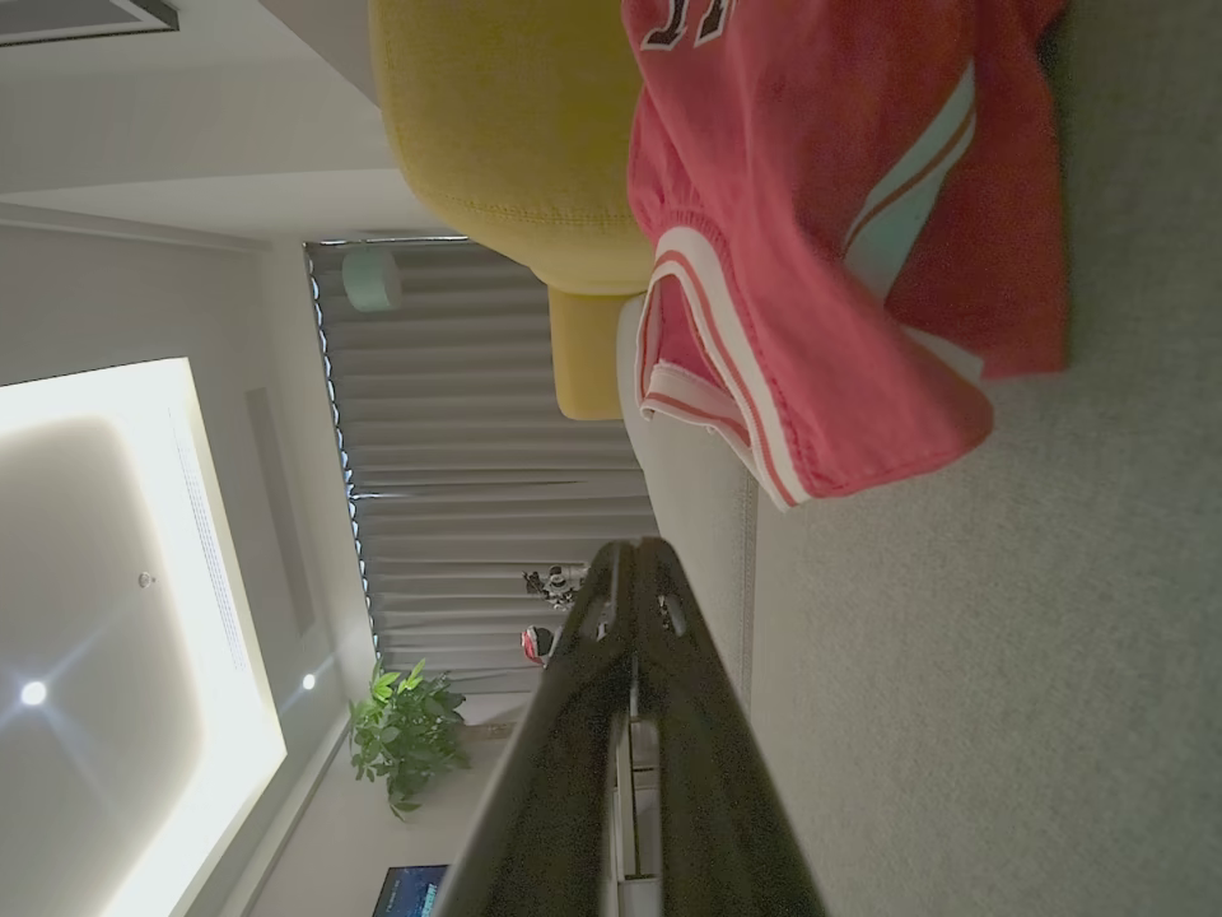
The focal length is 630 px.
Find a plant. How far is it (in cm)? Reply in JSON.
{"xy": [405, 721], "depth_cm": 364.2}
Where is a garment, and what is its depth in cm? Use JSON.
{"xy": [847, 150], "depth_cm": 13.0}
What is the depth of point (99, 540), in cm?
231.8
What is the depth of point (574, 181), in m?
0.52
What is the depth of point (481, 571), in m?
4.24
